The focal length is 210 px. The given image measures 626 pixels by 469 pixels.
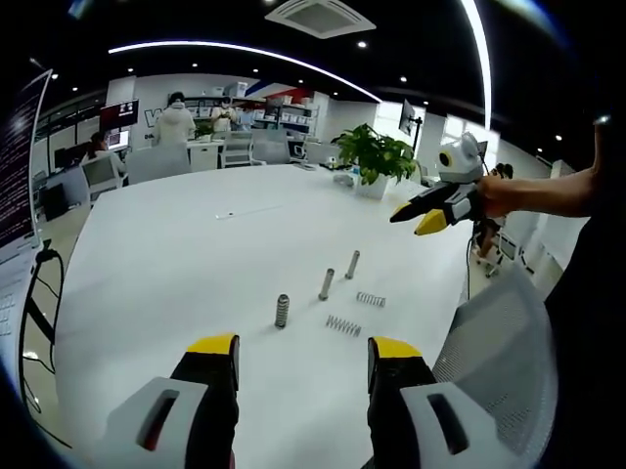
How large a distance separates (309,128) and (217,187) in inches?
254.92

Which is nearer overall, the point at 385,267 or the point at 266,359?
the point at 266,359

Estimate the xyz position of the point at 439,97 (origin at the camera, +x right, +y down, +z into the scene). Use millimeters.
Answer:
(3201, -3567, 3281)

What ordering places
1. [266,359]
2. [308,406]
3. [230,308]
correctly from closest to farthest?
[308,406] < [266,359] < [230,308]

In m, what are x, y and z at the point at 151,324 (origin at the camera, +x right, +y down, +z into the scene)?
(-0.227, 0.117, 0.219)

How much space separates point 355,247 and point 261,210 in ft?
0.976

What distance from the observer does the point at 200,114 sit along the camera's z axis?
4110 millimetres

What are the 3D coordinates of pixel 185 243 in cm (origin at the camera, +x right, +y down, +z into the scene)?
(-27.2, 0.0, 40.2)

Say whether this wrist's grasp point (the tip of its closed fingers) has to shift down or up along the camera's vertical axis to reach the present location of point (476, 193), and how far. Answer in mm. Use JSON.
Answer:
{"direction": "up", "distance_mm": 134}

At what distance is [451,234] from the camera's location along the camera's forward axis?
71.7 cm

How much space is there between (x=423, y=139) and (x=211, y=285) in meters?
6.215

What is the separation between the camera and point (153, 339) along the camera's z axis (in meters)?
0.201

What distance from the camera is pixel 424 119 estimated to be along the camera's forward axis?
4.364 metres

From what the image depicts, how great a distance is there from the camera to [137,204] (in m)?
0.534

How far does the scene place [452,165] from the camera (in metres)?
0.246

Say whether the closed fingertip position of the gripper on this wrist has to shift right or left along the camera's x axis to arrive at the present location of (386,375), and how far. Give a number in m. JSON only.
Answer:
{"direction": "right", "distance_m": 0.029}

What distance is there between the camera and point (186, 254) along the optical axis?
0.372 m

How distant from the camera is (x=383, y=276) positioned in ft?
1.359

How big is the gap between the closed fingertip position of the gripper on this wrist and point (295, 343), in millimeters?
158

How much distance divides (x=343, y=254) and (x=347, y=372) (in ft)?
0.917

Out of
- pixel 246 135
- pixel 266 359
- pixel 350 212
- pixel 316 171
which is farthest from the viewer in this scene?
pixel 246 135

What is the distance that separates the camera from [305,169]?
1.265m

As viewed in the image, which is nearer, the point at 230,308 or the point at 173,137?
the point at 230,308

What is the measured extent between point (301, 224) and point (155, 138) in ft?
7.442

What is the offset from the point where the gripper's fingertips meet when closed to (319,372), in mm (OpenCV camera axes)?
(11, 101, 104)

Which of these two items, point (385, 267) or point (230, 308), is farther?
point (385, 267)

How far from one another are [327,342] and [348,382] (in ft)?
0.218
